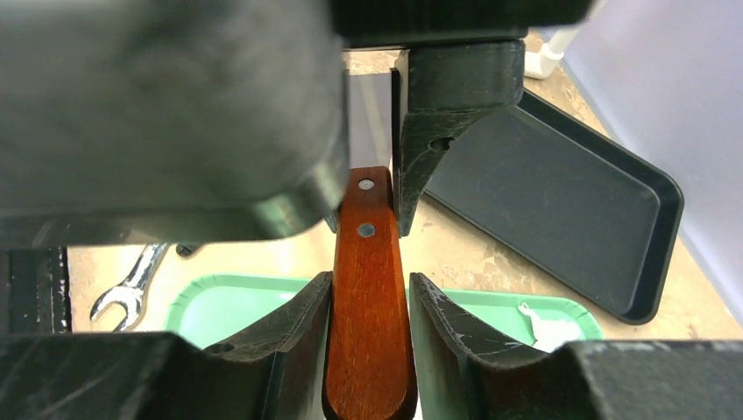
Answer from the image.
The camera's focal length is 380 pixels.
gripper tip distance to the reddish wooden stick - 4.8 cm
